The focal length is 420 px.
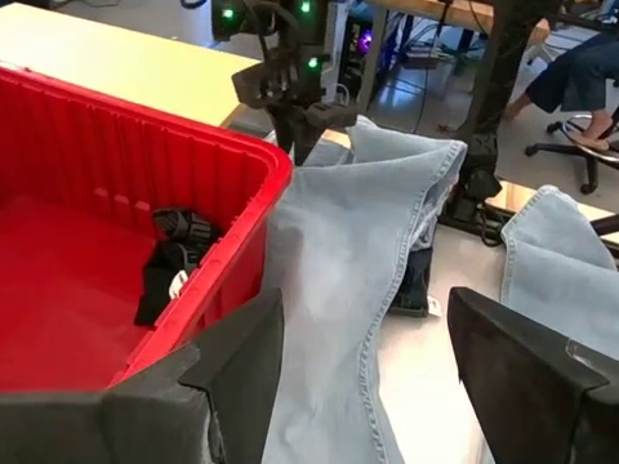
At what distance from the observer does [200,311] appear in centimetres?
30.8

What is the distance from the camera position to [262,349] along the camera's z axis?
0.270 ft

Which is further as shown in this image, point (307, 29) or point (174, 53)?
point (174, 53)

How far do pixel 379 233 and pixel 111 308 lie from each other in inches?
13.43

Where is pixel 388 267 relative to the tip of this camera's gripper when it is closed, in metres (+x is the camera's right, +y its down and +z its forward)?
(0.079, 0.022, 0.380)

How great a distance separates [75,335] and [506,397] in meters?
0.518

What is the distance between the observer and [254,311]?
3.54 inches

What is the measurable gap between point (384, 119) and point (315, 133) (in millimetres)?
1973

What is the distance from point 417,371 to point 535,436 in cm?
49.0

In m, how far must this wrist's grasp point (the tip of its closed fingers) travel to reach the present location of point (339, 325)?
0.376

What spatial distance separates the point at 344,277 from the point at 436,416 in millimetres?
198

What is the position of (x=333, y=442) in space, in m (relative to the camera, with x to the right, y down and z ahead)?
(0.026, 0.226, 0.442)

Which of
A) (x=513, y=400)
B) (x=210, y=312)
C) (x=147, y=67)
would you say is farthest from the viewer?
(x=147, y=67)

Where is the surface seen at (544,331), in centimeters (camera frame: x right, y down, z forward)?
(4.5, 1.9, 7.7)

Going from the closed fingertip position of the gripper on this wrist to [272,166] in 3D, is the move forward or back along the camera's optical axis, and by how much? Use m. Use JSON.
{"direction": "forward", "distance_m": 0.345}

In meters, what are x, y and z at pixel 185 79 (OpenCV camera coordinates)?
(-0.269, -0.332, 0.921)

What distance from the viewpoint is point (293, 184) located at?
1.903 ft

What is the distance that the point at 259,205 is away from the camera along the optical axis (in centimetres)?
39.2

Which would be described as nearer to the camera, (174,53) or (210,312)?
(210,312)

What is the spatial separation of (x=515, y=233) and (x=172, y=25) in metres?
3.087

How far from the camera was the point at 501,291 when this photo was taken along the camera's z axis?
2.021 feet

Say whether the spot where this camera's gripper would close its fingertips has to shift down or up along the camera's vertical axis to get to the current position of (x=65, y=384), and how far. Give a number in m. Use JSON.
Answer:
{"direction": "down", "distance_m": 0.142}

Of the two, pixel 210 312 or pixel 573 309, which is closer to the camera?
pixel 210 312

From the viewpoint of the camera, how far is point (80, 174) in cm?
56.8

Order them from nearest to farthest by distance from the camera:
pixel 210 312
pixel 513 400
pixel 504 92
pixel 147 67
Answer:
pixel 513 400 → pixel 210 312 → pixel 504 92 → pixel 147 67

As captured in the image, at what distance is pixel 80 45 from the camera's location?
97.4 cm

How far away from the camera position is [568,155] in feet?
8.421
